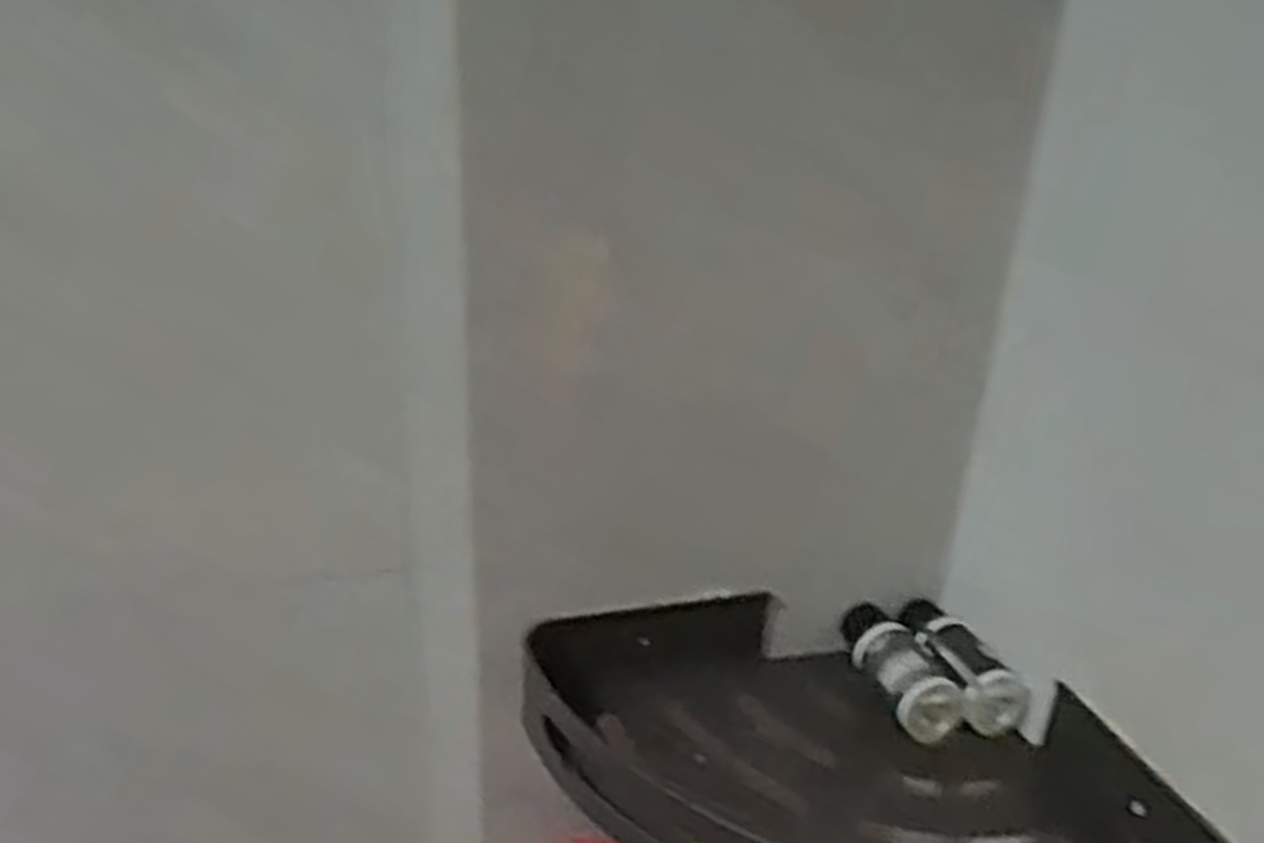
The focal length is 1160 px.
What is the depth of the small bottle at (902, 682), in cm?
51.4
